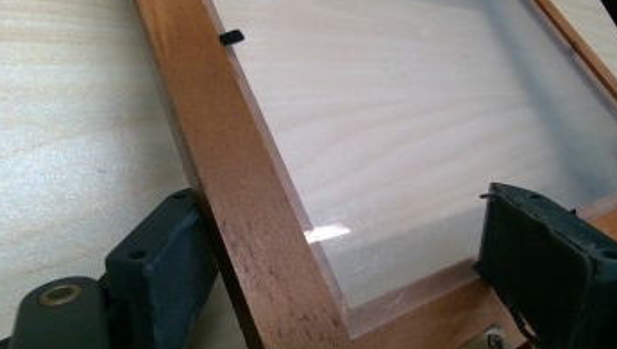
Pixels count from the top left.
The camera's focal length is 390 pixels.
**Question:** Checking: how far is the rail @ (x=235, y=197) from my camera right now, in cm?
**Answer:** approx. 7.3 centimetres

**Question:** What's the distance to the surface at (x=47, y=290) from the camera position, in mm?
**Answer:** approx. 60 millimetres

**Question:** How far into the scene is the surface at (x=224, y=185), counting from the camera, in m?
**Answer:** approx. 0.074 metres

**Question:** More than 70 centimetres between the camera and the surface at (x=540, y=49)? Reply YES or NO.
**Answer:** NO

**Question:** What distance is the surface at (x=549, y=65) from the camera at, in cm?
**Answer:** approx. 29.0 centimetres

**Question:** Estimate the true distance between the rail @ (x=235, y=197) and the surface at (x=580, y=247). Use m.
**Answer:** approx. 0.062 metres

